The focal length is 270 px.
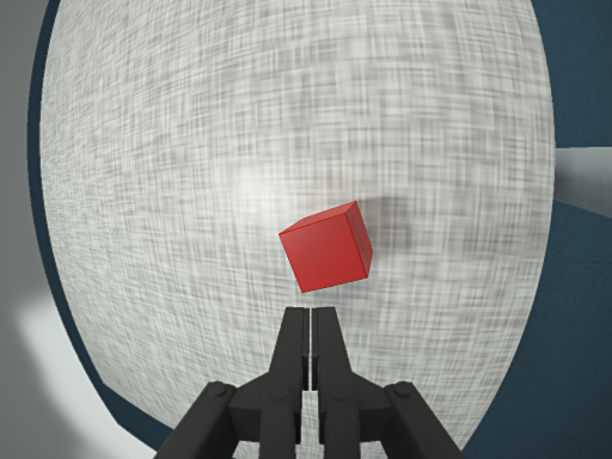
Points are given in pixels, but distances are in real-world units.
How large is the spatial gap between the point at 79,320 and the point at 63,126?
0.433 m

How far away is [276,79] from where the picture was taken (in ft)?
0.634

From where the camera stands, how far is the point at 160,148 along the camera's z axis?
0.801ft

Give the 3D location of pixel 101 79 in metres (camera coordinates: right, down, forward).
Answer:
(-0.290, -0.212, 0.256)

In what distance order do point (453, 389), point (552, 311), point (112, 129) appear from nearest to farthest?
point (453, 389), point (112, 129), point (552, 311)

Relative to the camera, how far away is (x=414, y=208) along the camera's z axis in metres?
0.187

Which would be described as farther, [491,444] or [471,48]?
[491,444]

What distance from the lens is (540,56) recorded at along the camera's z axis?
0.121 m

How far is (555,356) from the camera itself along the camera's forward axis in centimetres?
92.4

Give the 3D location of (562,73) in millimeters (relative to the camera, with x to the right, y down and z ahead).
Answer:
(1156, -703, 648)

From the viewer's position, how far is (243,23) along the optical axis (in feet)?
0.615

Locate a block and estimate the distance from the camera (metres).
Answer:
(329,248), 0.157 metres

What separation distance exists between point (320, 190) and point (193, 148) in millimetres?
131

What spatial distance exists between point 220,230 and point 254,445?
1.208 ft

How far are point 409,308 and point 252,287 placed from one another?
0.144m

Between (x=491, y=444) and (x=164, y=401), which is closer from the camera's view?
(x=164, y=401)

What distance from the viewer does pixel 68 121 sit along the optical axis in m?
0.299

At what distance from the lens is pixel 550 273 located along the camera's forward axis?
87.8cm
